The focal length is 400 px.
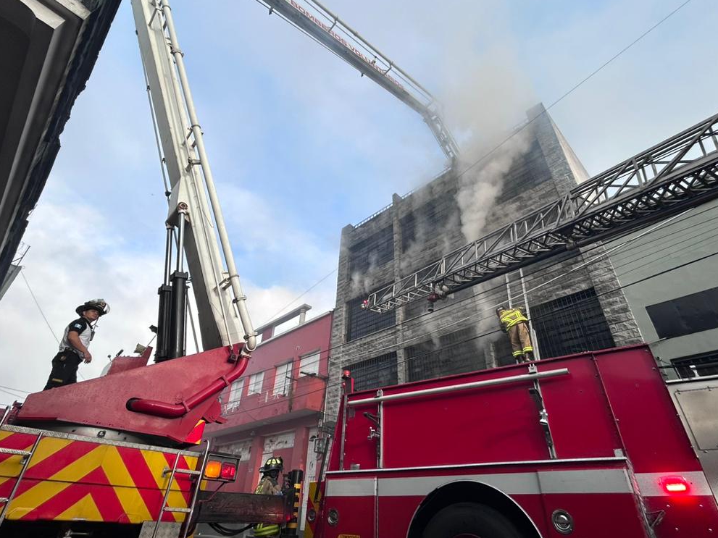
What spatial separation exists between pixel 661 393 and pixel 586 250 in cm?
922

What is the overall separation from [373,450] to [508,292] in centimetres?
952

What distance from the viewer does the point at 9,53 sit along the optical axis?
156 inches

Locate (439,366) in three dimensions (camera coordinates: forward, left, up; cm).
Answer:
(1430, -288, -340)

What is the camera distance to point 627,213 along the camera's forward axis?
28.4ft

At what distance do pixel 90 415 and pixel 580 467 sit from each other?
3859 millimetres

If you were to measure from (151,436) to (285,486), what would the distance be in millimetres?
2341

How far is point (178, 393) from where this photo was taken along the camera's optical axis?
332 centimetres

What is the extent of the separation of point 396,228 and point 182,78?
593 inches

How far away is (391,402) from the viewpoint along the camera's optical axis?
4.96 metres

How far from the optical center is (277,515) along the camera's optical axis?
3.44m

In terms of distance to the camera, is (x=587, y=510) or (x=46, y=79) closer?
(x=587, y=510)

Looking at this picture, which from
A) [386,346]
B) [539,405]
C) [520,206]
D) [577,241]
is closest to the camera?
[539,405]

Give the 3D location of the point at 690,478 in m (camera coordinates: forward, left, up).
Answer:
(3.19, -2.63, -1.65)

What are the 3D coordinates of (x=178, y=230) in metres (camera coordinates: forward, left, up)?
(4.30, 1.91, 0.42)

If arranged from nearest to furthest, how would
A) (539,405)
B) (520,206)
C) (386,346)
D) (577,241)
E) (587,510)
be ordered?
(587,510)
(539,405)
(577,241)
(520,206)
(386,346)

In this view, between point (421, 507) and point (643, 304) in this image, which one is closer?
point (421, 507)

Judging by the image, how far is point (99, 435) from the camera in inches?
113

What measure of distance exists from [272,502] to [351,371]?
14.5 meters

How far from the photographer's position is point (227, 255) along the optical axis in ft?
13.9

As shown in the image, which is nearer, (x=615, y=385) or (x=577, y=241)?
(x=615, y=385)

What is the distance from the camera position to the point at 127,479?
2.79 m

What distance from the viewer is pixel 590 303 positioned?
11.0 metres
